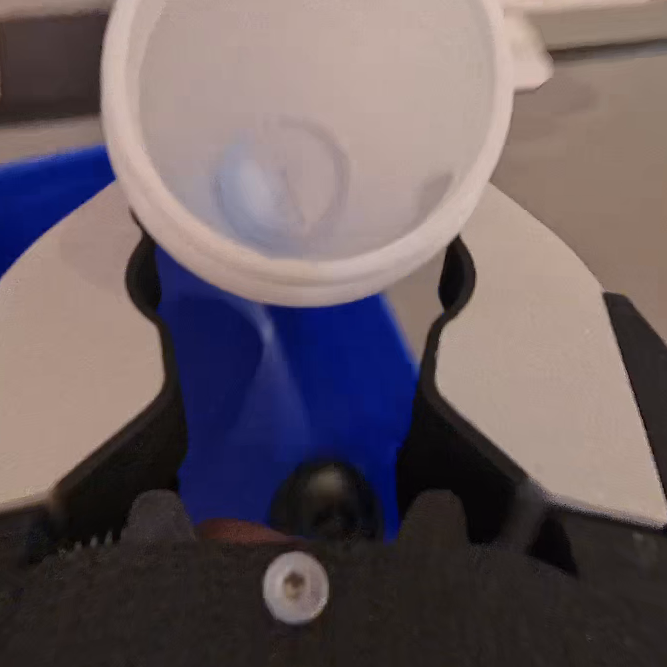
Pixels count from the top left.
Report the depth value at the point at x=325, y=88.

I'd say 3.7 in.

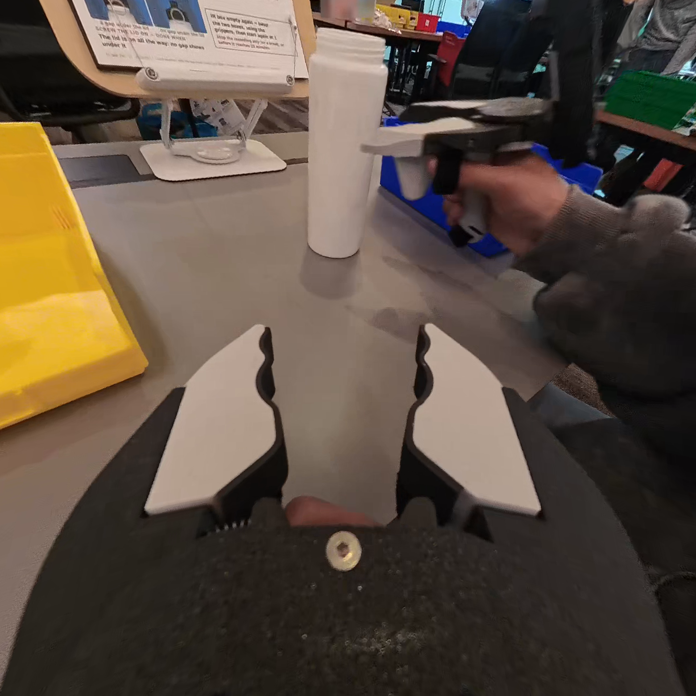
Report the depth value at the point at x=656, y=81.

I'd say 43.3 in.

